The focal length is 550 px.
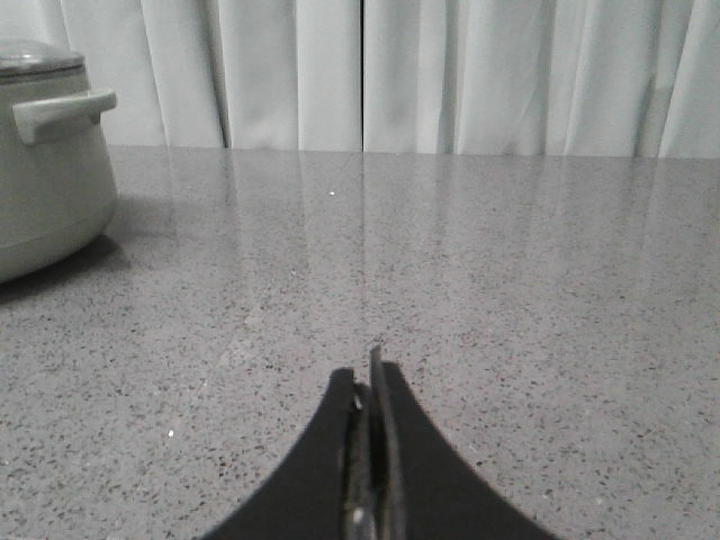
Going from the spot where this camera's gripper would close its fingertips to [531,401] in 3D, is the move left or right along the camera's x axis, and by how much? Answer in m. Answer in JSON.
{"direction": "right", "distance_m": 0.081}

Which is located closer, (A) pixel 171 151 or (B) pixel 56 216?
(B) pixel 56 216

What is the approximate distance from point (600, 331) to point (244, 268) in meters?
0.24

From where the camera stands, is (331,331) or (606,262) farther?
(606,262)

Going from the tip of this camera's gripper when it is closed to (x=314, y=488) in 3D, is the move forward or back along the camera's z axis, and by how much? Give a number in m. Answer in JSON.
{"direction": "back", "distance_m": 0.045}

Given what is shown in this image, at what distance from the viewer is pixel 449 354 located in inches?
11.99

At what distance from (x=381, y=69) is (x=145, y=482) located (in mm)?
612

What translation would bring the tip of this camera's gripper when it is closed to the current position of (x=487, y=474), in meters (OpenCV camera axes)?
(0.050, 0.056, 0.110)

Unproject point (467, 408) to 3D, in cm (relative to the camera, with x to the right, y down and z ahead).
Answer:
(5.3, 7.2, 26.3)

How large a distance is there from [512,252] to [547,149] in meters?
0.36

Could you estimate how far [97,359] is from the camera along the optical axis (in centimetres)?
30.4

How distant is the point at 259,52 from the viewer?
0.74m

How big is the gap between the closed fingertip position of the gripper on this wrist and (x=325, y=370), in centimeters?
17.9

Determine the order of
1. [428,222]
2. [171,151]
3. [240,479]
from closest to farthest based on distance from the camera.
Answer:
1. [240,479]
2. [428,222]
3. [171,151]

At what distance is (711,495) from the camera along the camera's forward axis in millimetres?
215

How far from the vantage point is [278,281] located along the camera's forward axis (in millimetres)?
392

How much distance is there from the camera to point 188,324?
1.108 feet

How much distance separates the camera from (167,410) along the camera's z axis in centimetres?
26.4

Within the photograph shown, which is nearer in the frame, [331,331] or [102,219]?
[331,331]

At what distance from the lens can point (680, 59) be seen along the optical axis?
675 mm

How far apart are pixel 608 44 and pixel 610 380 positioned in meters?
0.53

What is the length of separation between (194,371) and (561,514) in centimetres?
18.6

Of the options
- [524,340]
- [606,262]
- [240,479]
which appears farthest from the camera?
[606,262]

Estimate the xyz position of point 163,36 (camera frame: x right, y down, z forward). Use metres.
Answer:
(-0.253, -0.289, 0.733)

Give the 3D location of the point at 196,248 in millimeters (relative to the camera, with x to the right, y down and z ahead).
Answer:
(-130, -7, 451)

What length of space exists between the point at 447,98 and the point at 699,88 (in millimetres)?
302

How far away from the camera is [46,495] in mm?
218
